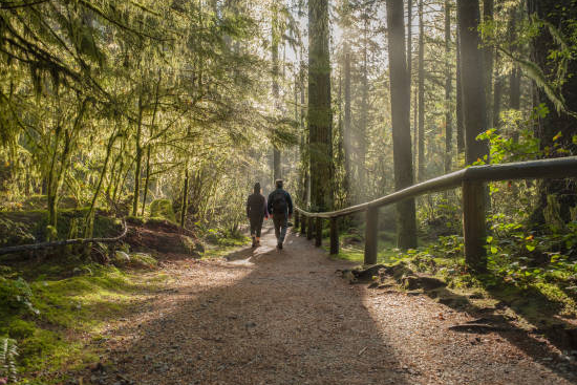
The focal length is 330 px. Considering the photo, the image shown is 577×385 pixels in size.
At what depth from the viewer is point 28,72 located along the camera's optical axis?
149 inches

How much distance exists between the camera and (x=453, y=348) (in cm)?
225

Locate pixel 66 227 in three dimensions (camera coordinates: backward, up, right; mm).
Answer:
(-4829, -521, -3344)

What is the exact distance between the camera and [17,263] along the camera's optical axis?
161 inches

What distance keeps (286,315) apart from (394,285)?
1.49 m

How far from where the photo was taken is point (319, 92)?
36.8 feet

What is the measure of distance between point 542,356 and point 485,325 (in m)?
0.44

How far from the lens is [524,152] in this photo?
373 centimetres

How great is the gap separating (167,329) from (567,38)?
5836 mm

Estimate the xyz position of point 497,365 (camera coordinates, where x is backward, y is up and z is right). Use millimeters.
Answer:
(-1985, -1024, 1236)

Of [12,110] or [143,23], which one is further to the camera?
[143,23]

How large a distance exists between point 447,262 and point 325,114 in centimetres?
712

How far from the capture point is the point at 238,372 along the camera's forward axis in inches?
83.0

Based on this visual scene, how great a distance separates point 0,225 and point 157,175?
4467 mm

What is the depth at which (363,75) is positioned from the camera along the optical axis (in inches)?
1284

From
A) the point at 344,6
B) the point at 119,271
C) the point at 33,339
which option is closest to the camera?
the point at 33,339

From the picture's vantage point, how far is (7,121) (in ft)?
10.4

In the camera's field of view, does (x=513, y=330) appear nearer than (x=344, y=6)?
Yes

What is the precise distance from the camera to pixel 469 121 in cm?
965

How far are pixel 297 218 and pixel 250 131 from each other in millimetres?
7899

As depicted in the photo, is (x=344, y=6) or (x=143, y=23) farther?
(x=344, y=6)

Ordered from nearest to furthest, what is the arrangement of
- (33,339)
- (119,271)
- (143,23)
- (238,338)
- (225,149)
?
(33,339) < (238,338) < (143,23) < (119,271) < (225,149)

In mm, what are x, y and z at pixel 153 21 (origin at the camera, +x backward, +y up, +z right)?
(-4053, 2150, -1697)
